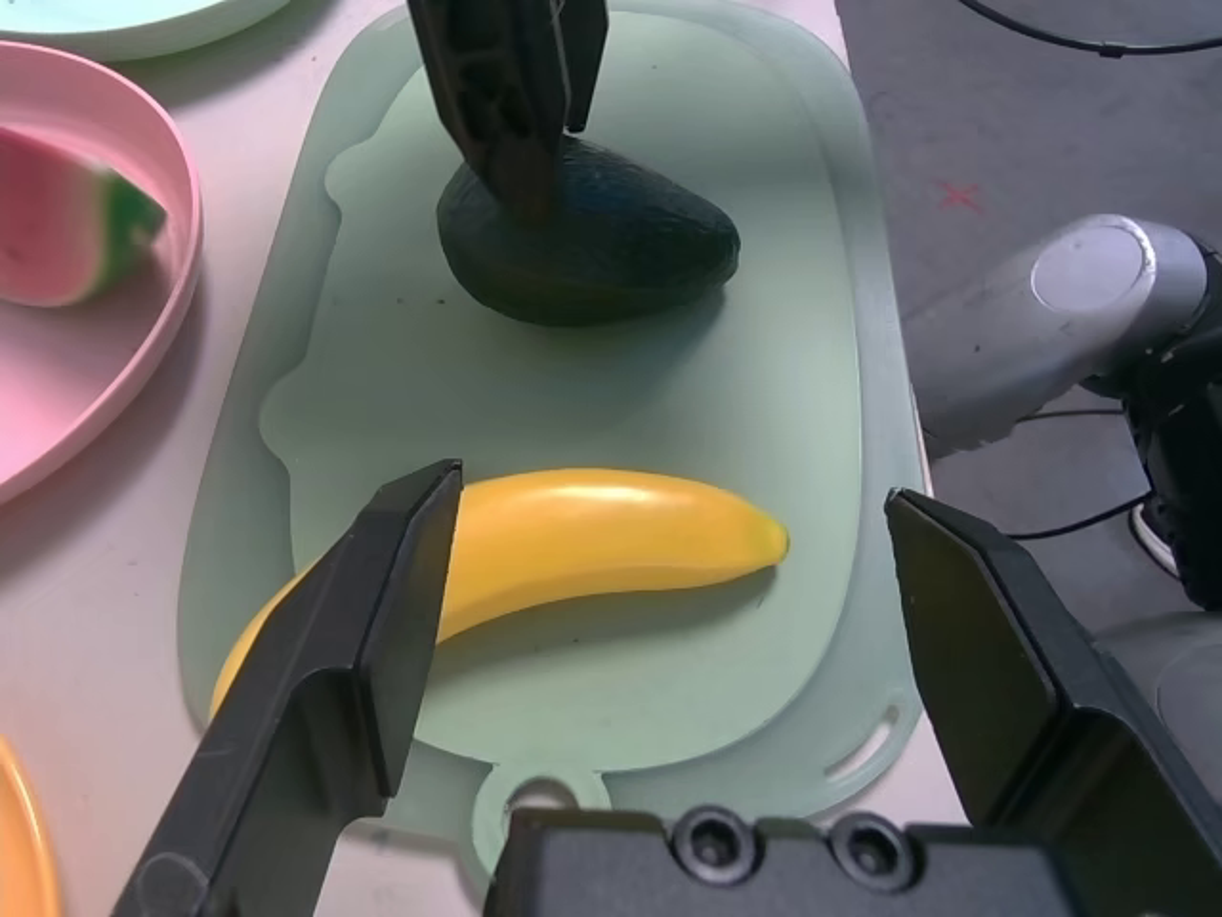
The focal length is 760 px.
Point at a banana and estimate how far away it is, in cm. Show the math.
Pixel: (541, 535)
Edge pixels: (588, 471), (613, 590)
Size in pixels = √((613 - 588)² + (590 - 471)²) = 122 px
Actual size ≈ 3.1 cm
Depth = focal length · actual size / size in pixels = 760 · 3.1 / 122 = 19.3 cm
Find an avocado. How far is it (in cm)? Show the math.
Pixel: (631, 247)
Edge pixels: (449, 262), (708, 202)
Size in pixels = √((708 - 449)² + (262 - 202)²) = 266 px
Actual size ≈ 7.9 cm
Depth = focal length · actual size / size in pixels = 760 · 7.9 / 266 = 22.6 cm
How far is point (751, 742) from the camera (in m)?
0.197
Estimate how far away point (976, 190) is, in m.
1.106
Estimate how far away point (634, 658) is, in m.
0.206
